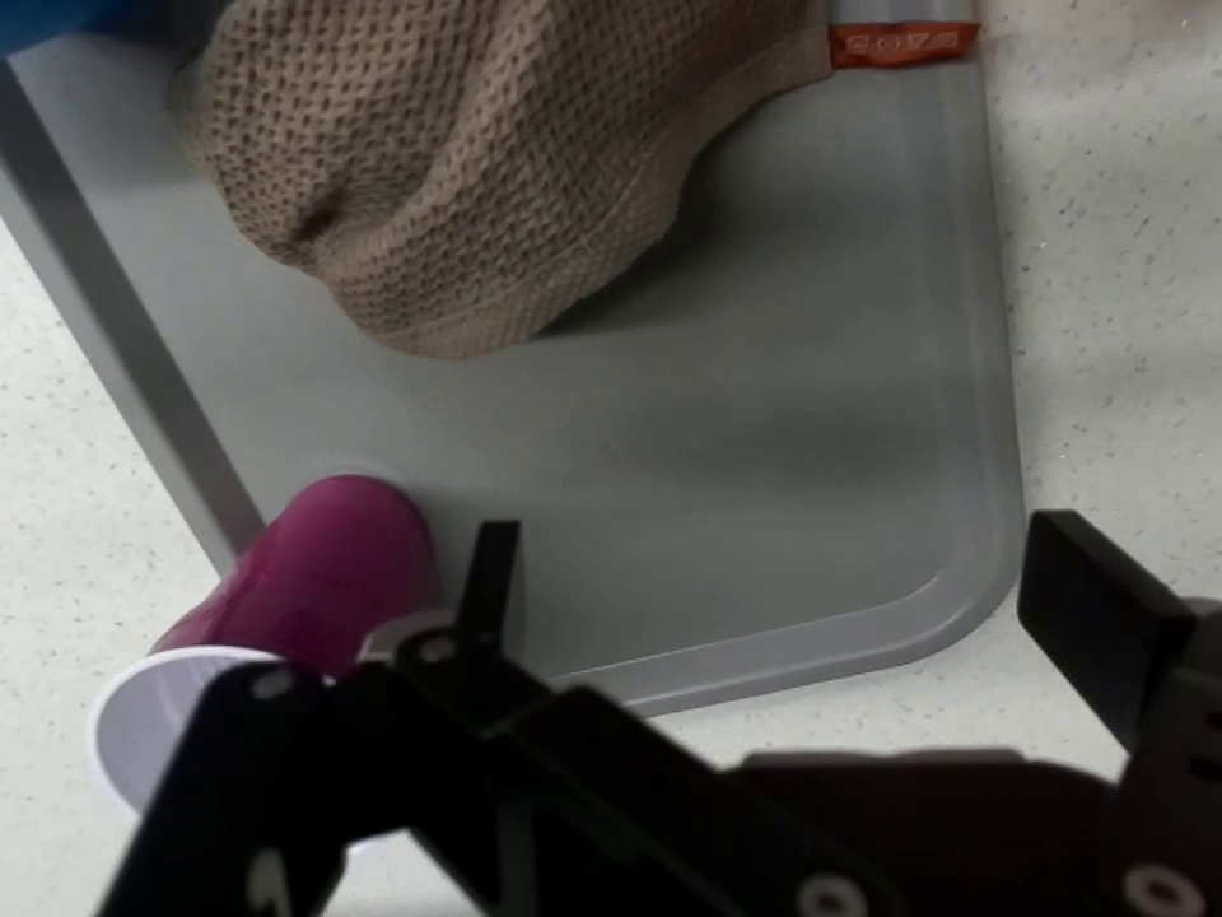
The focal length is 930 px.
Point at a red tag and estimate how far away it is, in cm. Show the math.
Location: (881, 42)
Edge pixels: (831, 47), (974, 41)
Size in the image = √((974 - 831)² + (47 - 41)²) = 143 px
Actual size ≈ 4.1 cm
Distance = focal length × actual size / size in the image = 930 × 4.1 / 143 = 26.7 cm
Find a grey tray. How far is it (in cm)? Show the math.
Location: (740, 443)
Edge pixels: (98, 369), (1009, 391)
Size in the image = √((1009 - 98)² + (391 - 369)²) = 911 px
Actual size ≈ 31.8 cm
Distance = focal length × actual size / size in the image = 930 × 31.8 / 911 = 32.5 cm
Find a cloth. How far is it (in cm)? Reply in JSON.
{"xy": [446, 144], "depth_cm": 21.9}
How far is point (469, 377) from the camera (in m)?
0.342
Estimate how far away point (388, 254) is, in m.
0.239
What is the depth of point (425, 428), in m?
0.352
